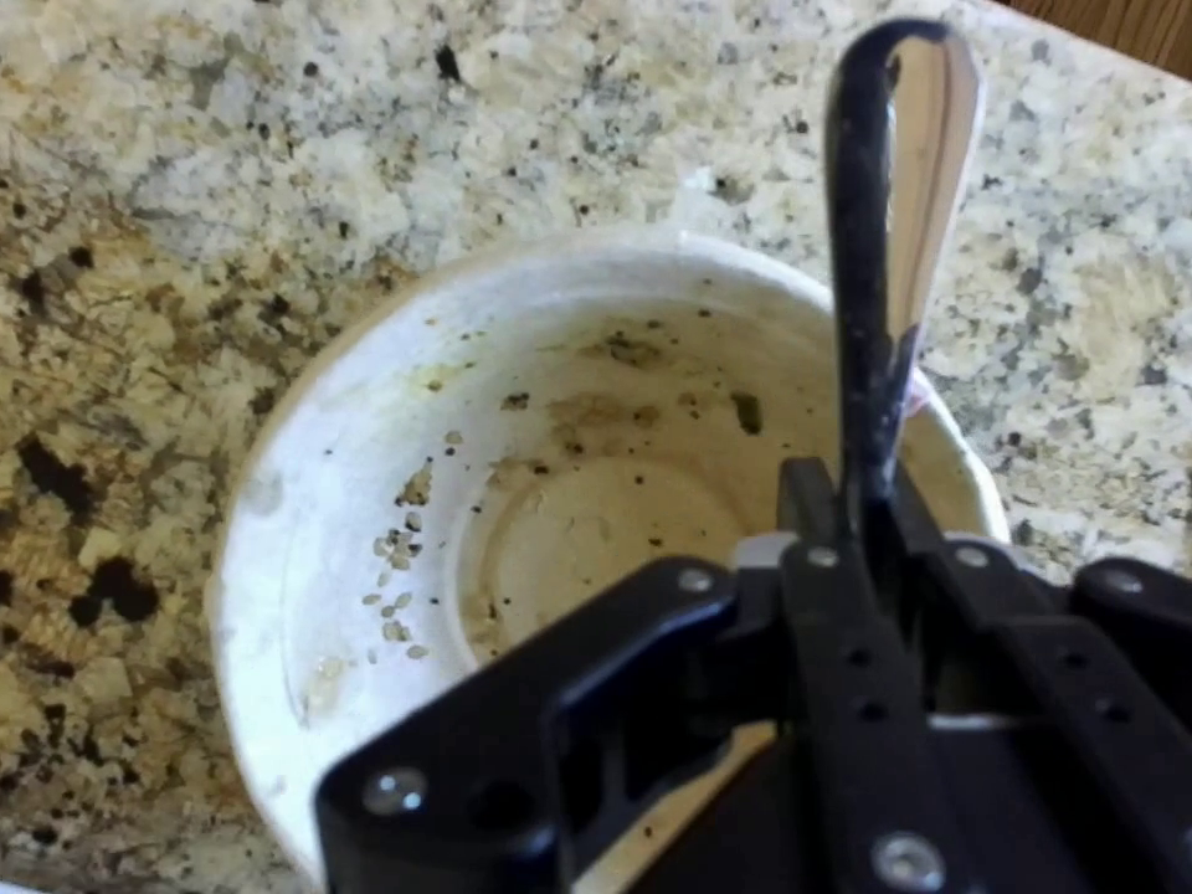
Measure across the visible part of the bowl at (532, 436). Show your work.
Real span ≈ 17.6 cm
Edge pixels: (221, 695), (774, 260)
Span in pixels = √((774 − 221)² + (695 − 260)²) = 704 px
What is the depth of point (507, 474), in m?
0.285
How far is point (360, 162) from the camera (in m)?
0.281
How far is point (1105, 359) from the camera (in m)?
0.295
